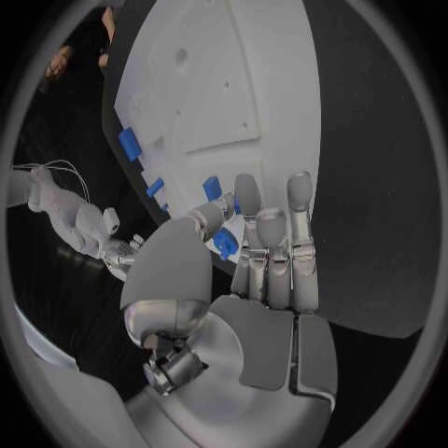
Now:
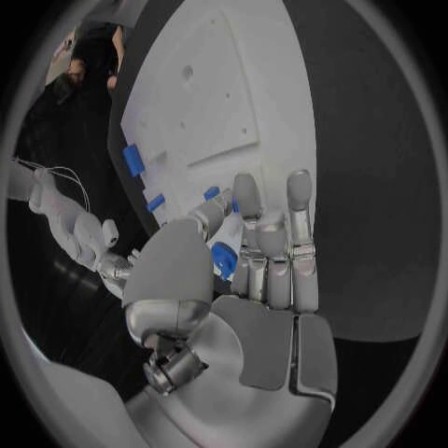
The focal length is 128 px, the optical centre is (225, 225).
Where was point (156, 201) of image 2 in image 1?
[156, 184]
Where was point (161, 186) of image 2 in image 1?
[159, 170]
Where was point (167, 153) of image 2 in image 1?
[164, 139]
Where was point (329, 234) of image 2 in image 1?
[326, 232]
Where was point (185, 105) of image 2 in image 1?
[181, 93]
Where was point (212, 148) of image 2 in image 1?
[211, 139]
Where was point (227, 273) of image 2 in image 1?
[227, 254]
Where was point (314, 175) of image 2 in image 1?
[314, 177]
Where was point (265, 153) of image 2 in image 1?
[266, 148]
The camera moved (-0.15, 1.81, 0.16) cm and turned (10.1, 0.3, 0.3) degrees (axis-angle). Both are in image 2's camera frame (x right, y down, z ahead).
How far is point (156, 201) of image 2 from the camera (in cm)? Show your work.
Same point in image 1: (156, 184)
Lens distortion: too large to triangulate
Depth: about 22.7 cm
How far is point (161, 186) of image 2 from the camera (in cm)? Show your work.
Same point in image 1: (159, 170)
Lens distortion: too large to triangulate
Depth: about 23.0 cm
